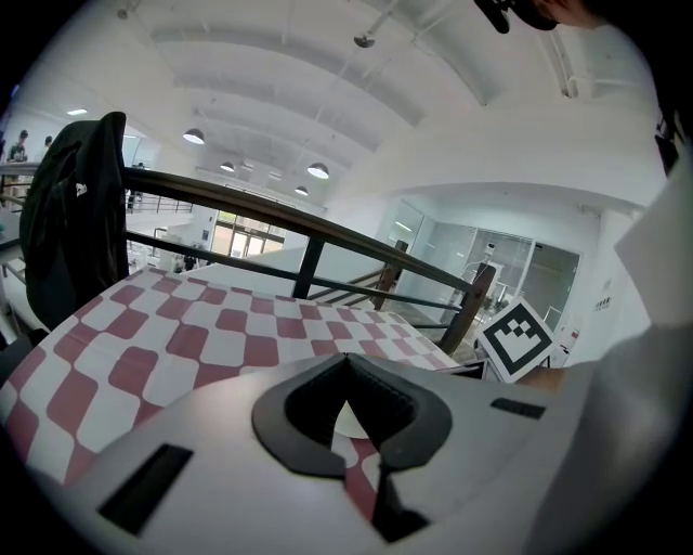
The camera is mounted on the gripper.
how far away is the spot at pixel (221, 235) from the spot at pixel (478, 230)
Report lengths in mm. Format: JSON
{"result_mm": 7623}
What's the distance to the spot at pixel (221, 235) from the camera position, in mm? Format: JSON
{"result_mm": 4918}
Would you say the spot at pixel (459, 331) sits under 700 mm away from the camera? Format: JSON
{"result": false}
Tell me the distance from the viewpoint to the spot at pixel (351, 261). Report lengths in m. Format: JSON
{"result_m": 2.231}
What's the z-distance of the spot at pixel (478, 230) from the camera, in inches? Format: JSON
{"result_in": 118.4}
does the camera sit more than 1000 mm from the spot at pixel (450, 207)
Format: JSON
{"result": true}
